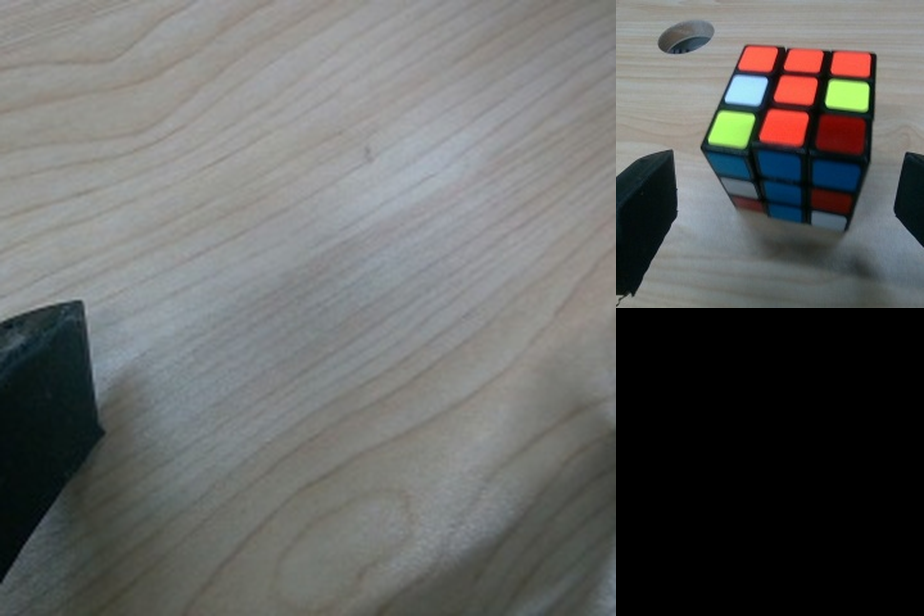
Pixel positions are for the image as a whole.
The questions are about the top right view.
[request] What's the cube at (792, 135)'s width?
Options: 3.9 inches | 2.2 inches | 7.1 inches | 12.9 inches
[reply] 2.2 inches
